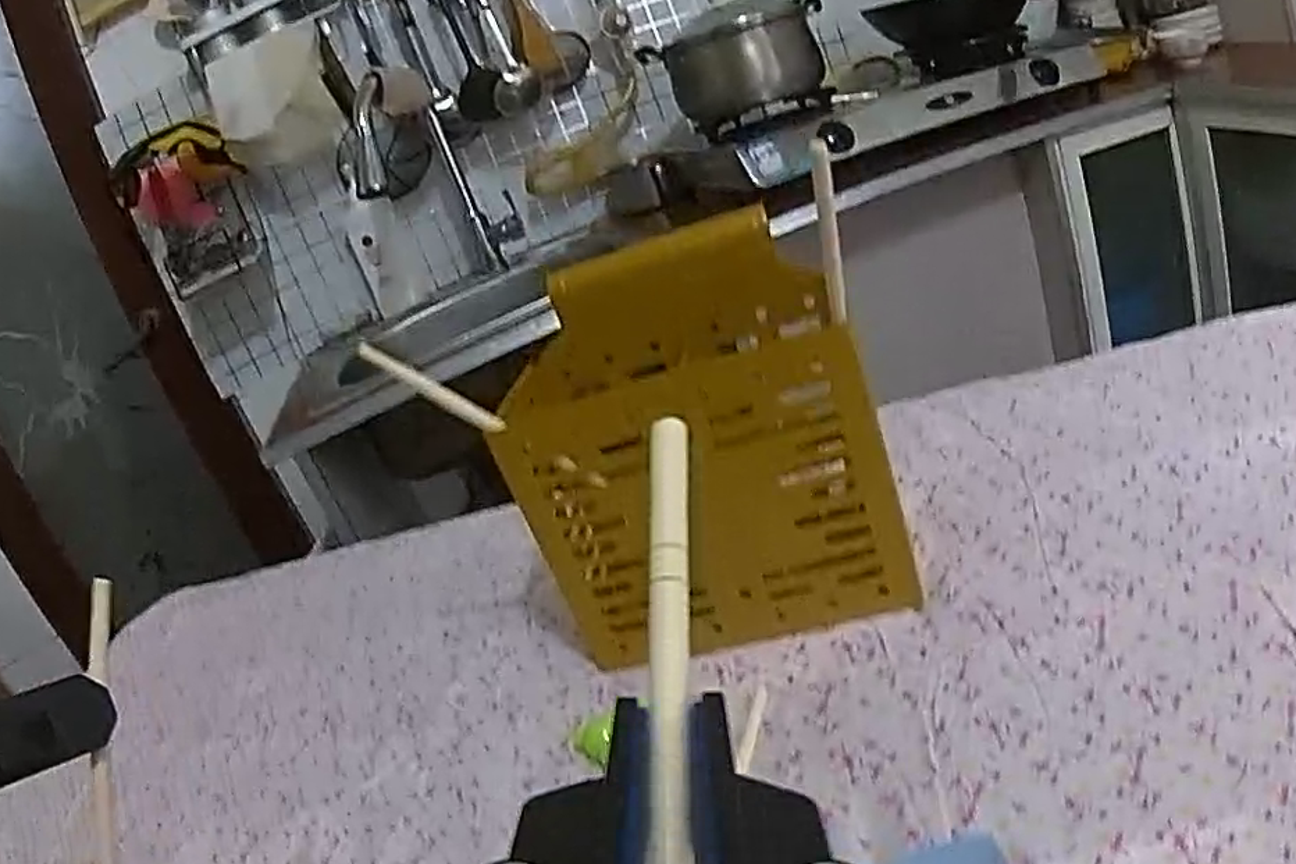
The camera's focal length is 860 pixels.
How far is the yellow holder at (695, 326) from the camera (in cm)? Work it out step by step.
Actual size ≈ 18.2 cm
Edges: (628, 247), (745, 642)
Size in pixels = sqrt((745 - 628)^2 + (642 - 247)^2) = 412 px
Distance = focal length * actual size / size in pixels = 860 * 18.2 / 412 = 38.0 cm
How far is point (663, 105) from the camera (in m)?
1.497
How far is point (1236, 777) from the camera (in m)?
0.213
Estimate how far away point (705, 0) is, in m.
1.455
